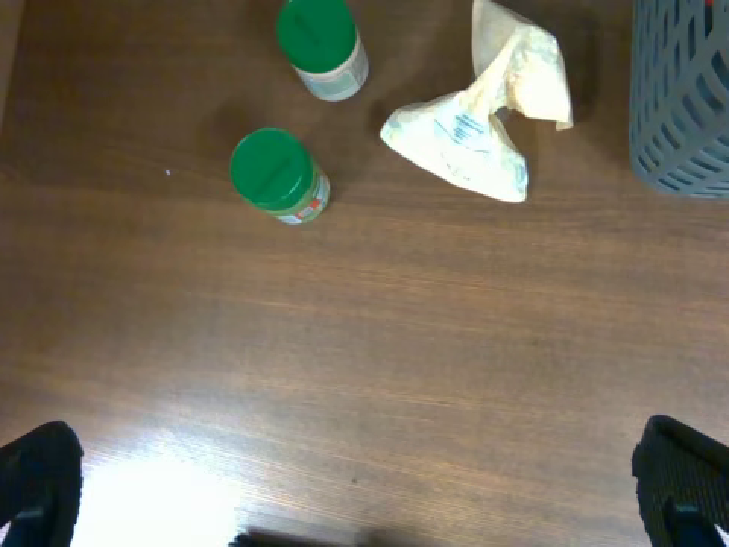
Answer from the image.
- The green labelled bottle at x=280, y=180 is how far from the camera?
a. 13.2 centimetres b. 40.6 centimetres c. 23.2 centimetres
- b.
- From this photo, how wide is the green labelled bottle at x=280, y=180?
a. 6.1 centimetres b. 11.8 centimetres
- a.
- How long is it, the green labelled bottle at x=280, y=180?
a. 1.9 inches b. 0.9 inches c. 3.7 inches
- c.
